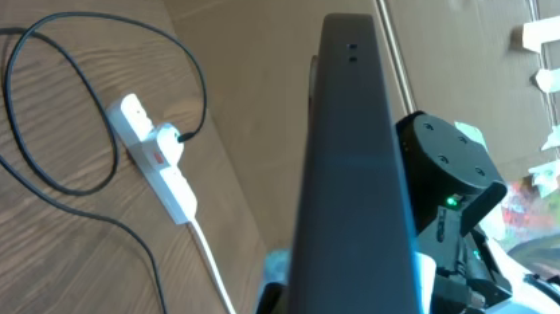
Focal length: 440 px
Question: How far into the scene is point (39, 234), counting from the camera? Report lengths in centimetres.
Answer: approx. 41.6 centimetres

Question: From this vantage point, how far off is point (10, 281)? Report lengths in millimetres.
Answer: approx. 370 millimetres

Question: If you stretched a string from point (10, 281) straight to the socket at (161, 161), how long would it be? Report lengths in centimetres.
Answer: approx. 26.1 centimetres

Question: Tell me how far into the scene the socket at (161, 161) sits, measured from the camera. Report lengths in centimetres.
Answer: approx. 60.6 centimetres

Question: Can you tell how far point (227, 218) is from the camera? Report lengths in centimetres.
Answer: approx. 89.8 centimetres

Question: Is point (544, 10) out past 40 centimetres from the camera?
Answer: yep

